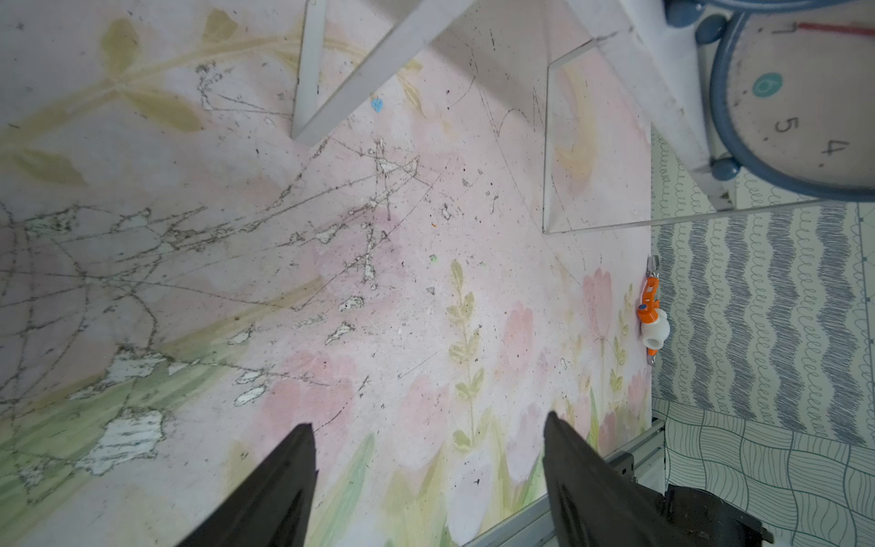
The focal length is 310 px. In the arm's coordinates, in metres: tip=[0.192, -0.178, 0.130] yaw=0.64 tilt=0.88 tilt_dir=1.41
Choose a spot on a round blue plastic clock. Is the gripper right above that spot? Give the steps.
Round blue plastic clock: at (776, 99)
Where the gripper would land: (303, 371)
Offset right in the image ≈ 0.155 m
Offset up in the image ≈ 0.130 m
Image right, in the arm's axes = (cos(yaw), sin(yaw)) = (cos(0.64), sin(0.64)) = (0.802, 0.597)
Image up, in the arm's axes = (-sin(yaw), cos(yaw)) = (-0.597, 0.802)
Move = offset right * image right + offset up * image up = 0.155 * (0.802, 0.597) + 0.130 * (-0.597, 0.802) = (0.047, 0.197) m
Goal = tip + move = (0.192, -0.178) + (0.047, 0.197) = (0.239, 0.019) m
Length of the move = sqrt(0.047^2 + 0.197^2) = 0.203 m
Lined up (within 0.02 m)? 0.203 >= 0.02, so no
